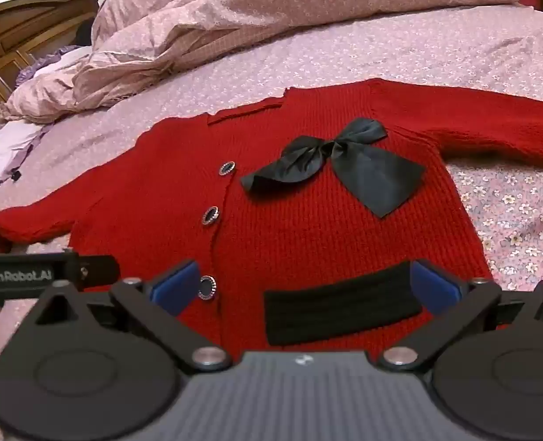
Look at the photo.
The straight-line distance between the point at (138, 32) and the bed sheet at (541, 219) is 95.6 centimeters.
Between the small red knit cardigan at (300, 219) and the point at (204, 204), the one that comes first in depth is the small red knit cardigan at (300, 219).
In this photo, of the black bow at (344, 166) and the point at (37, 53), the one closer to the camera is the black bow at (344, 166).
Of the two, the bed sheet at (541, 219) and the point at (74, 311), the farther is the bed sheet at (541, 219).
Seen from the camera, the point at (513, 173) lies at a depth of 23.5 centimeters.
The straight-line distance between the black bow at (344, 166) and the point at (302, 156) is 5.1 centimeters.
